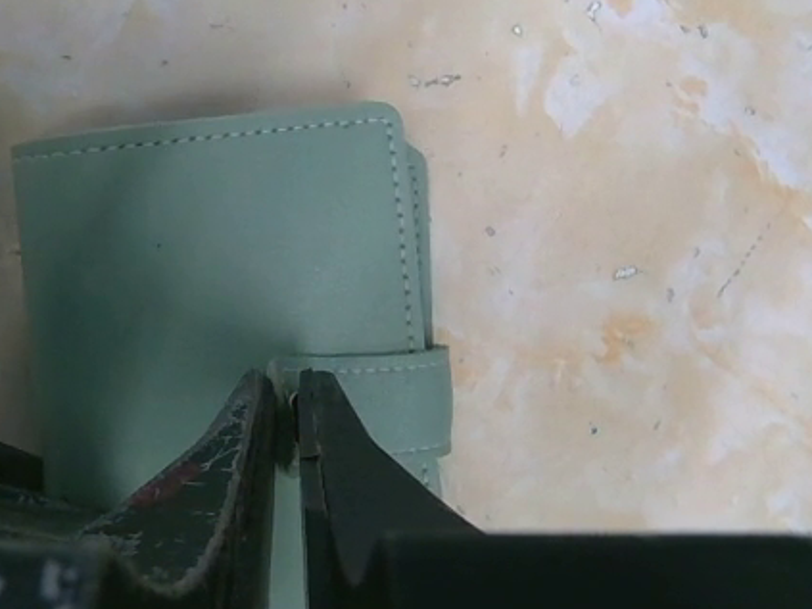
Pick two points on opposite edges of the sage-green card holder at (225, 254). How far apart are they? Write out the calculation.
True size ≈ 7.2 cm
Opposite edges: (31, 328), (429, 293)
Apparent size = √((429 − 31)² + (328 − 293)²) = 400 px
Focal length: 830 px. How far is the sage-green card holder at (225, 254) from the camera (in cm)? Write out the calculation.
Distance from the camera = focal length × true size / apparent size = 830 × 7.2 / 400 = 14.9 cm
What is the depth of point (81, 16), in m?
0.157
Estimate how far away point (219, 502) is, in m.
0.087
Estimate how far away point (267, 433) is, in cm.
11.8
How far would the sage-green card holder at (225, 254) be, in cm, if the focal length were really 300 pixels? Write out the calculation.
Distance from the camera = focal length × true size / apparent size = 300 × 7.2 / 400 = 5.4 cm
